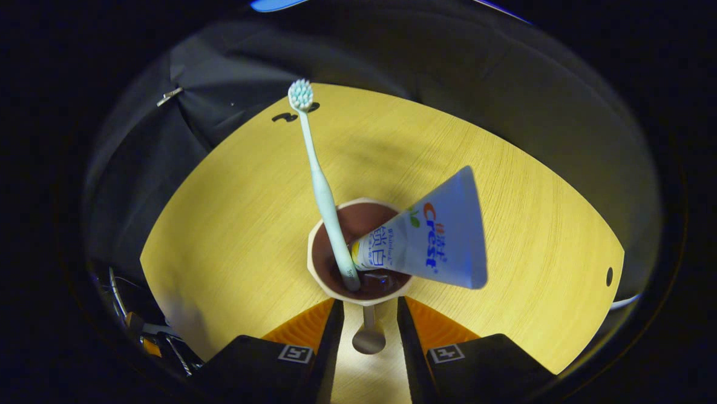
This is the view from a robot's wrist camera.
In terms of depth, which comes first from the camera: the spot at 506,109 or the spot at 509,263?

The spot at 509,263.

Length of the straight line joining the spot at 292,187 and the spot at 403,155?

0.177 m.

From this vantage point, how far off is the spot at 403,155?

0.288 m.

